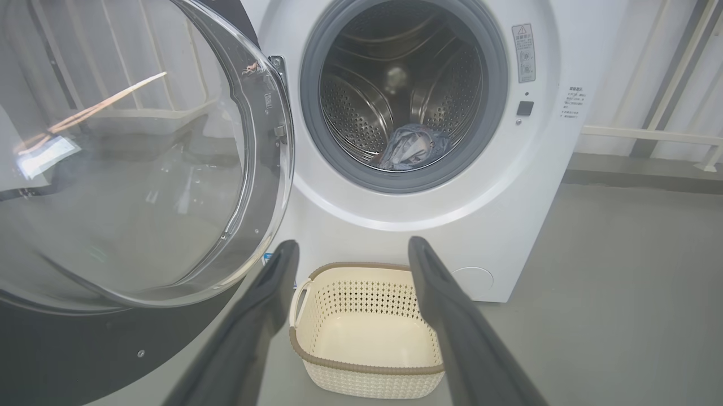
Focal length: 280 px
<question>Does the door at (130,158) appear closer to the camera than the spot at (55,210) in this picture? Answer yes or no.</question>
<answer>No.</answer>
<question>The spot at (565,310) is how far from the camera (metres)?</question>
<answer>Roughly 0.619 metres.</answer>
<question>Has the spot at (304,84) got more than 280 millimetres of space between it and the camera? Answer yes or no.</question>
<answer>Yes.</answer>
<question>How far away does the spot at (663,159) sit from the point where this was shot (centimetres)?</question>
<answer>Roughly 124.5 centimetres.</answer>
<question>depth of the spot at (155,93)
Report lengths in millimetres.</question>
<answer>Roughly 233 millimetres.</answer>
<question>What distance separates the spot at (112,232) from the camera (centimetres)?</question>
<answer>Roughly 21.3 centimetres.</answer>
